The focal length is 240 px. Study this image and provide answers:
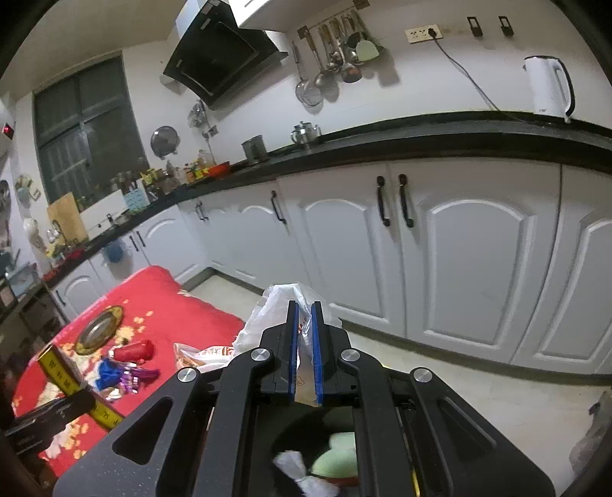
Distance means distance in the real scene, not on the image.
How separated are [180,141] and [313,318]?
249.7 cm

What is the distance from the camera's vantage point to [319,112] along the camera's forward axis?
1084 millimetres

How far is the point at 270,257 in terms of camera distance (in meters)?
1.038

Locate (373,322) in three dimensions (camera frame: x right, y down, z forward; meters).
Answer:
(0.247, 0.261, 0.797)

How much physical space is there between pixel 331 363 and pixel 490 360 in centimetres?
84.6

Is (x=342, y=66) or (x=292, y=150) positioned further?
(x=292, y=150)

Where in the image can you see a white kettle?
(549, 88)

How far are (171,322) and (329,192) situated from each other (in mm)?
498

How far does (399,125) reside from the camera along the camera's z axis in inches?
33.48

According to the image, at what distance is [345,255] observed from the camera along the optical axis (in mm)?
715

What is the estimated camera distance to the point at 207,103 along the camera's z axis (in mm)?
1475

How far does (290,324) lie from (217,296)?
1.587 metres

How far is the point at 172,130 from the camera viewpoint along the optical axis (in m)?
1.829

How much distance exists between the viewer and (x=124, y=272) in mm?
1317

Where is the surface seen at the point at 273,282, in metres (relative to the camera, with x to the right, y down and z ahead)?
(-0.157, 0.158, 1.162)

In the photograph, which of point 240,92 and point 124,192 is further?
point 124,192

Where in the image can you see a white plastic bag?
(268, 317)

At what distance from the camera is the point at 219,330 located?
334 millimetres

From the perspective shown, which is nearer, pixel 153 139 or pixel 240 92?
pixel 240 92
